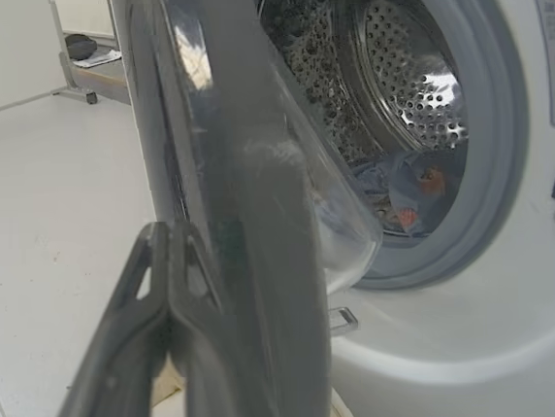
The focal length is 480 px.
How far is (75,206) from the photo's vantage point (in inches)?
49.86

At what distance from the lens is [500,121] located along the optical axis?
12.63 inches

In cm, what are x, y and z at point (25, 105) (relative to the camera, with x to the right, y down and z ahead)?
(-116.8, -47.7, 202.2)

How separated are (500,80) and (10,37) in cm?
188.4

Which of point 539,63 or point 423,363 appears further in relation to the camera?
point 423,363

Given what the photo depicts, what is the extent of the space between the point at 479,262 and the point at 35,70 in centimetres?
196.2

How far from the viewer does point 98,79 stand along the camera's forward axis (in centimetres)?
200.7

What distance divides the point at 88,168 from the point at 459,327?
4.294ft

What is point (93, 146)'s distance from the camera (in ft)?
5.288

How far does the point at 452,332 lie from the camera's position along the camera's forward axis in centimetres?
41.6

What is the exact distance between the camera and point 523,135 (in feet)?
1.031

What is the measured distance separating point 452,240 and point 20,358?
2.510 ft

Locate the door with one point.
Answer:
(213,110)

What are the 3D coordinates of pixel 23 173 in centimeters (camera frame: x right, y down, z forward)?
(-83.2, -11.0, 144.6)

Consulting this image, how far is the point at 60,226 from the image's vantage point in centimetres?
117.8

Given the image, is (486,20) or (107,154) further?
(107,154)

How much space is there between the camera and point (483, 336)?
0.394 metres

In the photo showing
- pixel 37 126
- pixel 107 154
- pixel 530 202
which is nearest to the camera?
pixel 530 202
